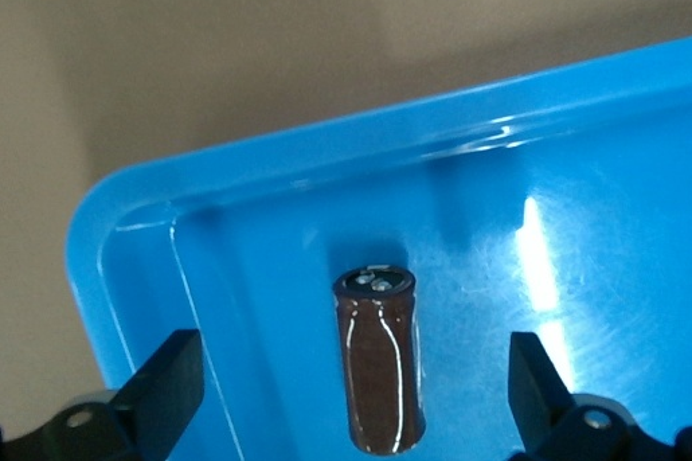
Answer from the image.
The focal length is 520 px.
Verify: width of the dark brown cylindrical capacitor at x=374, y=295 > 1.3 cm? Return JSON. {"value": true}
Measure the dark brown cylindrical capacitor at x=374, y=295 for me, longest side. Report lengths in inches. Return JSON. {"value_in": 2.6}
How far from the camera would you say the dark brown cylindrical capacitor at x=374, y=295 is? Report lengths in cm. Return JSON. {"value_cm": 17.9}
